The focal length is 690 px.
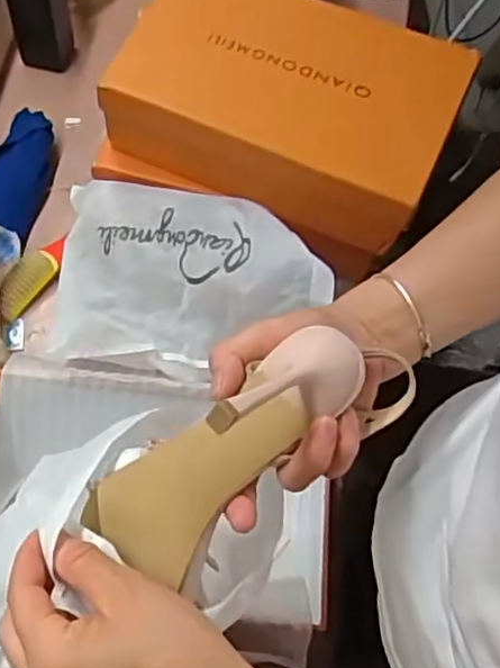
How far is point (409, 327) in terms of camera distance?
1.425 ft

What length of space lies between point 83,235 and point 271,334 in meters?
0.299

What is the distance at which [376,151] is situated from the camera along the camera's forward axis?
0.573 metres

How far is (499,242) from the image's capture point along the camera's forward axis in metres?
0.428

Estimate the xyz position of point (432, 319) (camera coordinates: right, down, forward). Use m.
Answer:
(0.108, -0.009, 0.439)

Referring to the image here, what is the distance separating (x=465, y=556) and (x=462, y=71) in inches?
15.73

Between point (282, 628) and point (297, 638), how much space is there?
12 millimetres

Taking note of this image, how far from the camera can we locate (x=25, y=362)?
0.578 m

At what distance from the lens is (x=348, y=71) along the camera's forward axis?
0.597 metres

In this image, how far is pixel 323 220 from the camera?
629mm

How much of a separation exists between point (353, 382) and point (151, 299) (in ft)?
1.002

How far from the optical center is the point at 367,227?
606 millimetres

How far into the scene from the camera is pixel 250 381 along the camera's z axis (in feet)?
1.302

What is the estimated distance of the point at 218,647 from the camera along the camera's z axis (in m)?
0.310

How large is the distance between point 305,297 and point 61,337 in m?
0.212

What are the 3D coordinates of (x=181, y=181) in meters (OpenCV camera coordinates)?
(-0.067, -0.145, 0.651)

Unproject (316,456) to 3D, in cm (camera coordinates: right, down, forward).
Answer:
(3.3, 6.4, 37.5)
